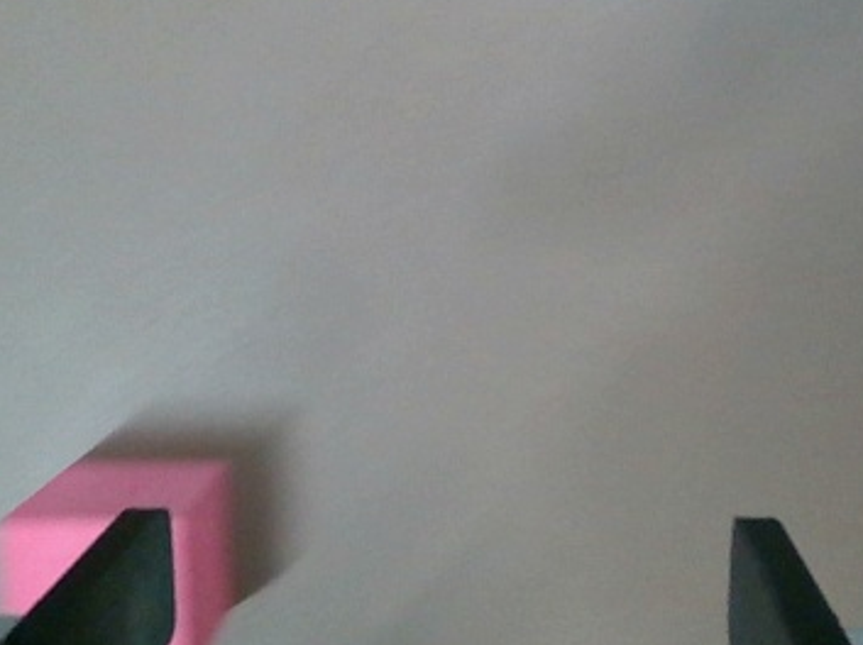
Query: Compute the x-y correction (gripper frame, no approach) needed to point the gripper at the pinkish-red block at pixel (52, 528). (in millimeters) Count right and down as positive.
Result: (-143, 57)
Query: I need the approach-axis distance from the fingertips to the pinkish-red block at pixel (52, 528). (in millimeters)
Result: 143
